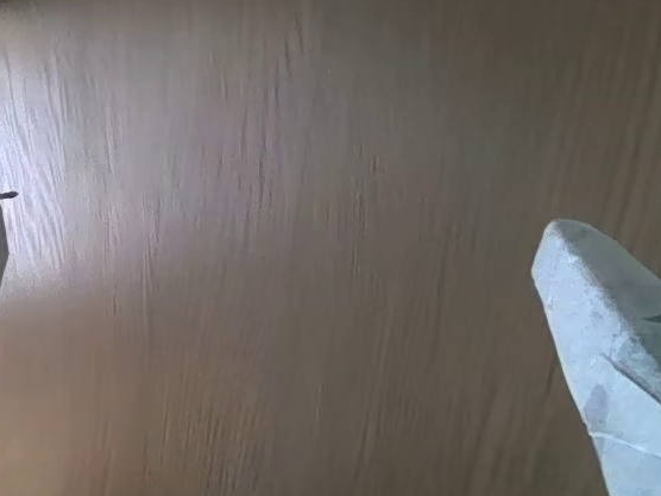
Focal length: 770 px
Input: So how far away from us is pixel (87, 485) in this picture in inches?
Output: Estimated at 26.5 in.
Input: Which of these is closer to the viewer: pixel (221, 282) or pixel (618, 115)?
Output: Pixel (618, 115) sits closer.
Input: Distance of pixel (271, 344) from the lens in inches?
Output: 18.0 in from the camera.
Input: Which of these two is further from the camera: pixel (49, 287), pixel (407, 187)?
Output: Pixel (49, 287), I'd say.
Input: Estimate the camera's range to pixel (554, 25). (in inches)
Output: Depth: 12.2 in.
